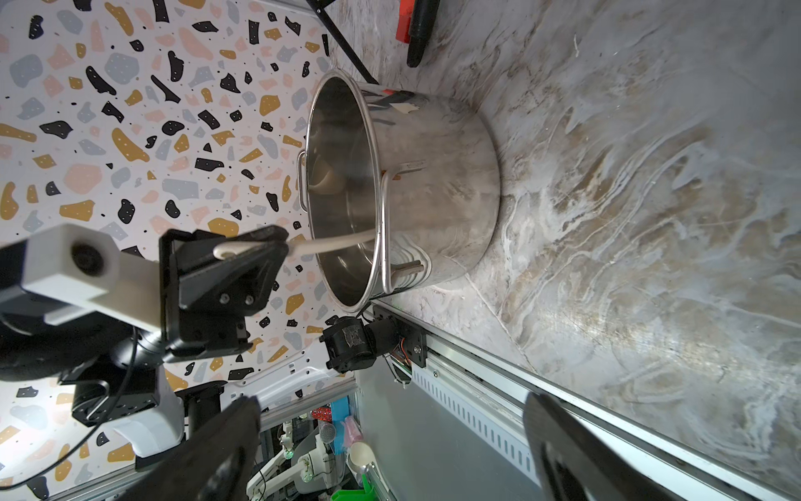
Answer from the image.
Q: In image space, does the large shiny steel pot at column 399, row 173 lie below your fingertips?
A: no
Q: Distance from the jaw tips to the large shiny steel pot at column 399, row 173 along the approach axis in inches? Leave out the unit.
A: 7.6
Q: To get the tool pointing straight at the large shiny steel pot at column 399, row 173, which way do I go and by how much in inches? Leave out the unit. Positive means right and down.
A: (0.1, -1.3)
